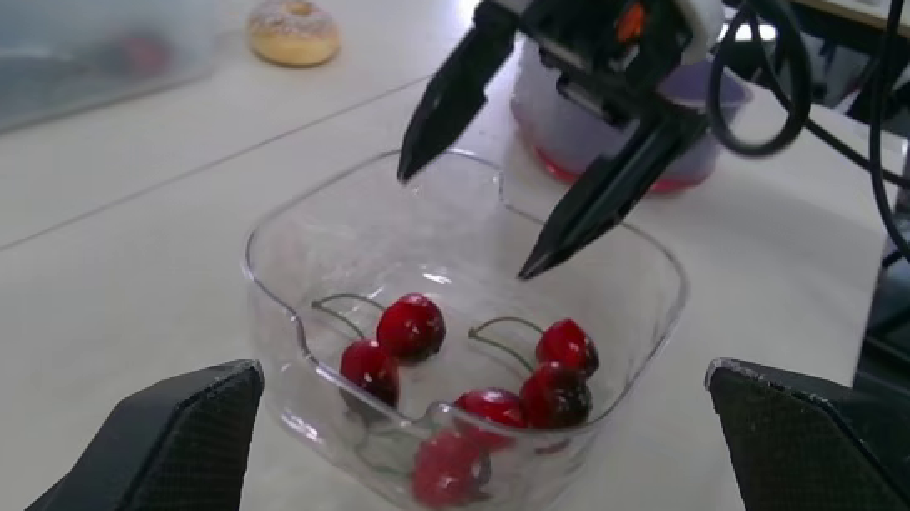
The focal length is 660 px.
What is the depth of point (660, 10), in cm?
22.0
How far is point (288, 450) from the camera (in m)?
0.264
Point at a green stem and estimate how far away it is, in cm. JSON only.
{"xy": [316, 306], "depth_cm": 32.2}
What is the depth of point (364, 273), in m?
0.346
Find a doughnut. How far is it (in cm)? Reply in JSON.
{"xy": [294, 32], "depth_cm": 53.5}
